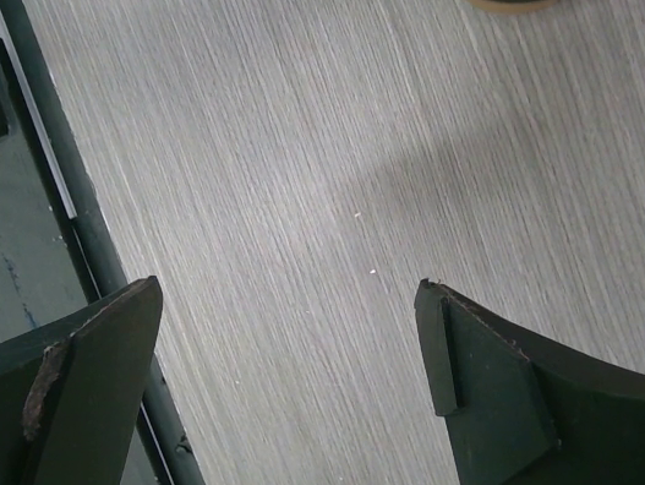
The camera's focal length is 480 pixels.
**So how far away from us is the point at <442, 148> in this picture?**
Roughly 260 millimetres.

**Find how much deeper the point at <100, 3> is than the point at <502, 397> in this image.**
Roughly 201 millimetres.

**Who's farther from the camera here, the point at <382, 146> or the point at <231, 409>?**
The point at <231, 409>.

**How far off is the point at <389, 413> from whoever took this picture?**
Roughly 300 millimetres.

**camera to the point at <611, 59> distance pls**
Roughly 231 millimetres.

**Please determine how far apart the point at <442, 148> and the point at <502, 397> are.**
Roughly 185 millimetres.

